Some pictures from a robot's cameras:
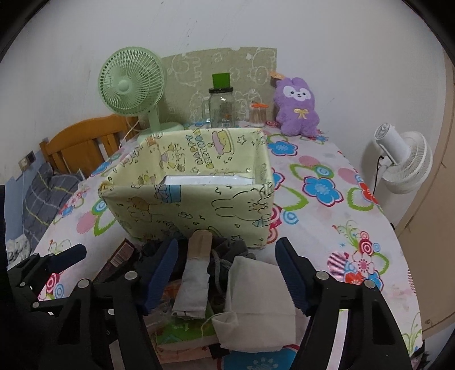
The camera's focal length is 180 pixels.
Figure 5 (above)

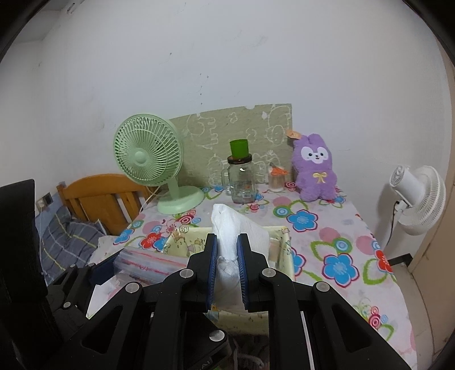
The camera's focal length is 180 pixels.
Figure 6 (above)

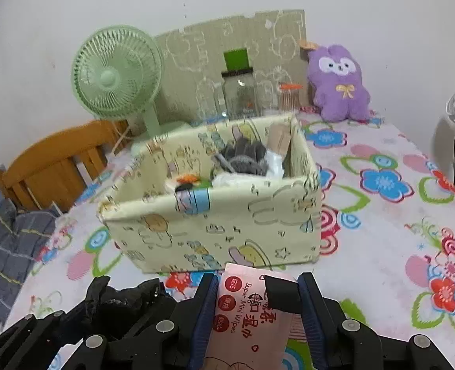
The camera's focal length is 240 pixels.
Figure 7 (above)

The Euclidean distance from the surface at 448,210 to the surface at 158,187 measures 37.6 cm.
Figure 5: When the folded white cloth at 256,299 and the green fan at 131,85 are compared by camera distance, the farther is the green fan.
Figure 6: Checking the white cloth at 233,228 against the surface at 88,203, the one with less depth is the white cloth at 233,228.
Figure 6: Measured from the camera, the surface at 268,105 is 51.3 cm away.
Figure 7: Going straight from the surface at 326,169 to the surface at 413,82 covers 52.5 cm.
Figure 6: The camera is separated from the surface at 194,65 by 47.5 cm.
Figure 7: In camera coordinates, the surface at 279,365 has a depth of 8.6 cm.
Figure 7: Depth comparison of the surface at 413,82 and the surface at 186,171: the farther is the surface at 413,82.
